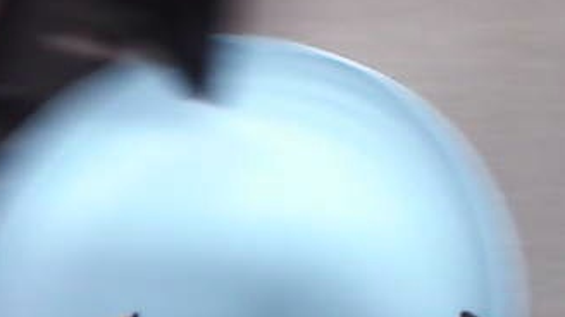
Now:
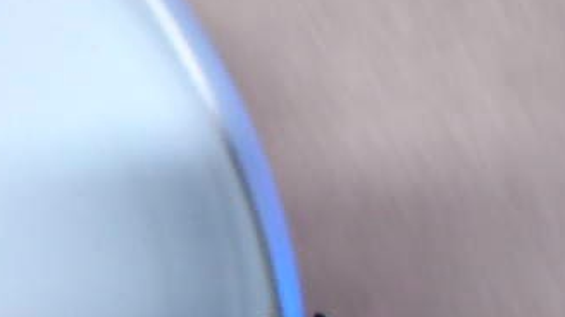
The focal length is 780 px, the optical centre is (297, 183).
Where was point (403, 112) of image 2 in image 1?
[502, 10]
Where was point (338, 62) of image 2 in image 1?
out of view
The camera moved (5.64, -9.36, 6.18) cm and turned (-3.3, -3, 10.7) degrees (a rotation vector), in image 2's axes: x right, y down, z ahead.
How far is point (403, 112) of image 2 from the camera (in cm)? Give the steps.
In image 1: (502, 10)
Lens distortion: small
Corrected for the turn = (502, 10) rotated by (3.3, 3, -10.7) degrees = (508, -81)
Disparity in y = -81 − 112 = -193 px
Pixels from centre = -81 − 183 = -264 px
Depth = (focal length × move down − pixels from centre × move ahead) / disparity = (780 × (-9.36) − (-264) × 6.18) / (-193) = (-7300.8 − (-1631.52)) / (-193) = -5669.28 / (-193) = 29.4 cm
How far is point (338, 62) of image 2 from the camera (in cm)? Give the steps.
In image 1: out of view, so can't triangulate
Depth by eye ≈ 31.3 cm
